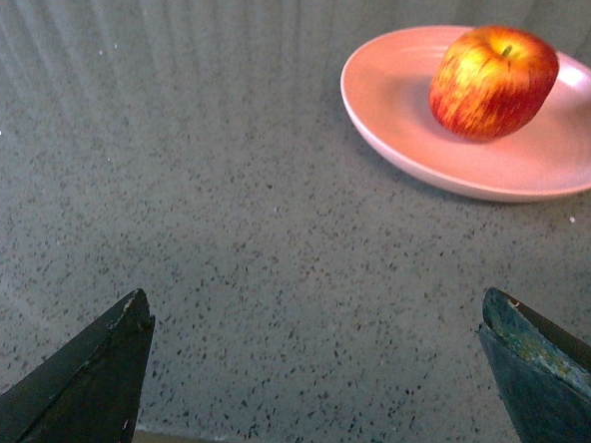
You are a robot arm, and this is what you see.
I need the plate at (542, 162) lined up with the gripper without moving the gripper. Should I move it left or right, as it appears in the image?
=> Left.
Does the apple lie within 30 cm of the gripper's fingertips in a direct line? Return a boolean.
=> True
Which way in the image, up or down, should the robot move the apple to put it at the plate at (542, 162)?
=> Down.
